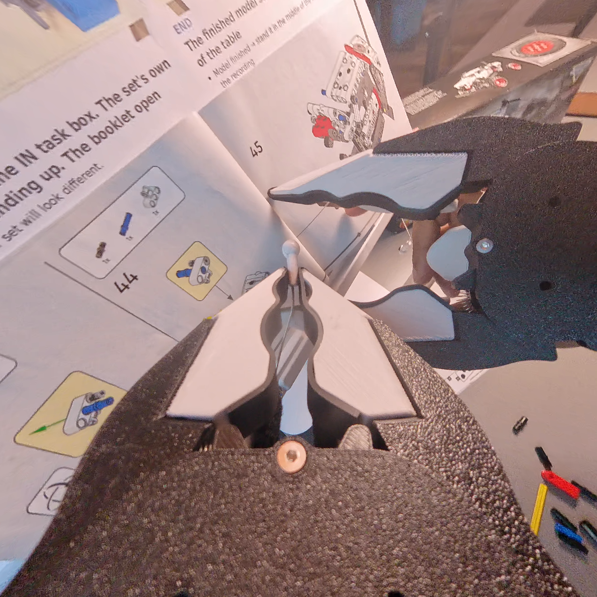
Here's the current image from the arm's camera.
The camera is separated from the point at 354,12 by 18.0cm.
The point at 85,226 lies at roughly 10.2cm from the camera.
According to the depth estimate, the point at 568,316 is 9.0cm from the camera.
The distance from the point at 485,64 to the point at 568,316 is 40.8cm.
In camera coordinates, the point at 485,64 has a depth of 32.0cm.
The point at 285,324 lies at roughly 15.5cm from the camera.
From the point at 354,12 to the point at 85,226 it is 23.1cm.
